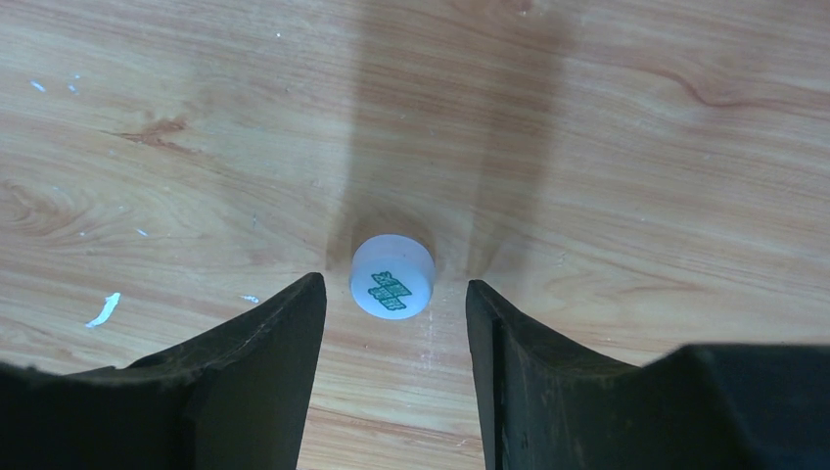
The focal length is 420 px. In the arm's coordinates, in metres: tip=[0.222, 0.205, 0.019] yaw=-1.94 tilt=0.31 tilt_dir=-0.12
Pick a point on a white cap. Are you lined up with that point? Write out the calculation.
White cap: at (391, 277)
Going straight down, the gripper lands at: (394, 283)
Offset right in the picture ≈ 0.000 m
Offset up in the picture ≈ 0.009 m
Picture right, in the arm's axes = (cos(yaw), sin(yaw)) = (cos(-1.94), sin(-1.94)) = (-0.361, -0.933)
Picture up, in the arm's axes = (-sin(yaw), cos(yaw)) = (0.933, -0.361)
Move = offset right × picture right + offset up × picture up = 0.000 × (-0.361, -0.933) + 0.009 × (0.933, -0.361) = (0.008, -0.003) m
Target = tip + move = (0.222, 0.205) + (0.008, -0.003) = (0.230, 0.202) m
Length of the move = √(0.008² + (-0.003)²) = 0.009 m
Lined up (within 0.02 m)? 0.009 < 0.02, so yes
